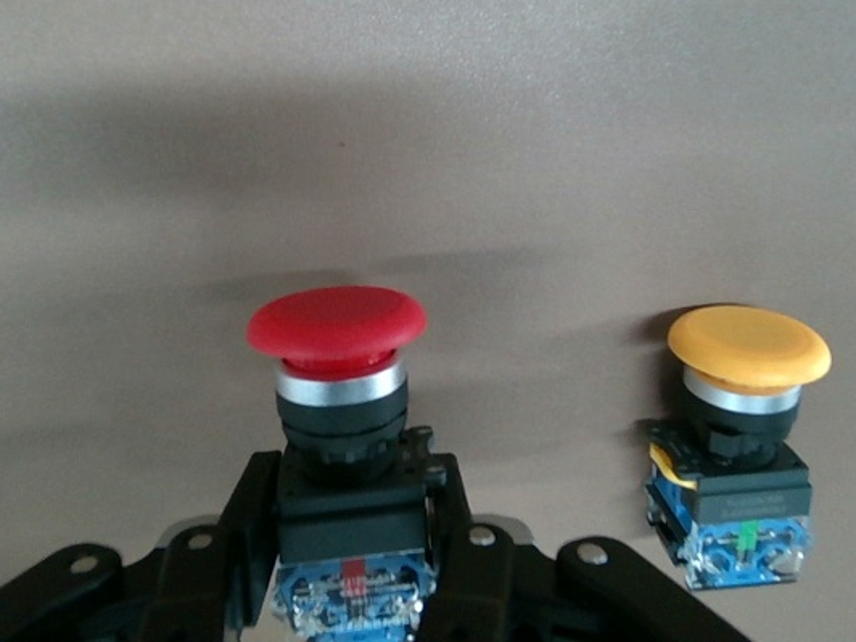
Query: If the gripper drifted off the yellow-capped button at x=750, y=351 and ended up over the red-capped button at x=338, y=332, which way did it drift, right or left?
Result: left
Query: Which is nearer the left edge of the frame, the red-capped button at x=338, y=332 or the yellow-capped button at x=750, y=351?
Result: the red-capped button
